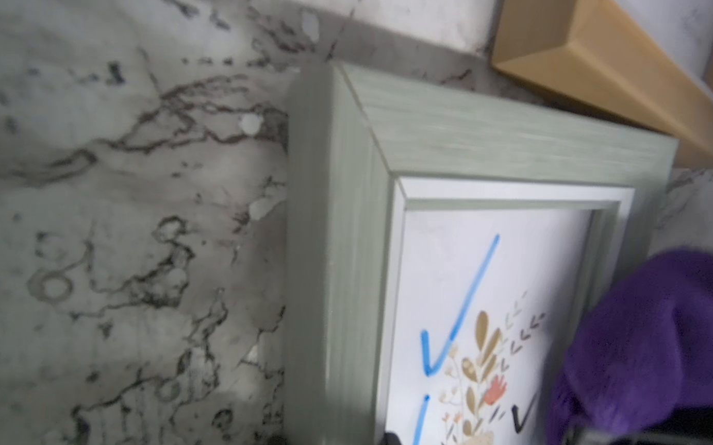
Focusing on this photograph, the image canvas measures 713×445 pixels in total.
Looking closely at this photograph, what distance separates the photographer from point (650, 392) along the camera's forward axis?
0.117 meters

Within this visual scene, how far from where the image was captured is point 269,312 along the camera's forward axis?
8.0 cm

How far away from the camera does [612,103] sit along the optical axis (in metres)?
0.121

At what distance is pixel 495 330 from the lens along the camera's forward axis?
0.374ft

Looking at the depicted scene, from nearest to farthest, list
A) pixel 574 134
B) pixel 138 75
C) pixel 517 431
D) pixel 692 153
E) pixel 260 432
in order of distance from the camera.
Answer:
pixel 138 75 < pixel 260 432 < pixel 574 134 < pixel 517 431 < pixel 692 153

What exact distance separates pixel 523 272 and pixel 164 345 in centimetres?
10.6

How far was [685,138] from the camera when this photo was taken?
14.7 centimetres

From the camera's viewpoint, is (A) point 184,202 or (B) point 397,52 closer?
(A) point 184,202

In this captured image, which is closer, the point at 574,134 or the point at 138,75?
the point at 138,75

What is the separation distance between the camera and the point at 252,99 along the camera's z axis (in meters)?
0.072

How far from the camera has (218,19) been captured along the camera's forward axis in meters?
0.066

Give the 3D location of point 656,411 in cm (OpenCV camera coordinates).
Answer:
(9.5, 5.8, 11.9)

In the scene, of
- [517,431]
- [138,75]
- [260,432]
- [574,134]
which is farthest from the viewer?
[517,431]

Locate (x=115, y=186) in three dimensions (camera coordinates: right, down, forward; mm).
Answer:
(-44, -6, 60)

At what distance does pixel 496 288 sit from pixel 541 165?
0.116 feet

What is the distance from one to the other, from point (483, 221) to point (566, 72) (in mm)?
45

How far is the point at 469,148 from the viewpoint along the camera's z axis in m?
0.086

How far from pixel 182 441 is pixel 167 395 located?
13 millimetres

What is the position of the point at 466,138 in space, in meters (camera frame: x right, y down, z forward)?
(0.025, -0.018, 0.085)

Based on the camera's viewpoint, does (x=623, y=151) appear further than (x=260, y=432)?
Yes

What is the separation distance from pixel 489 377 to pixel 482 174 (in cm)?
6.5

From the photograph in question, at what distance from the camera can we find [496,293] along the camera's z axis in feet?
0.366

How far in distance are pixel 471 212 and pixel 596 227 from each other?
0.064 m
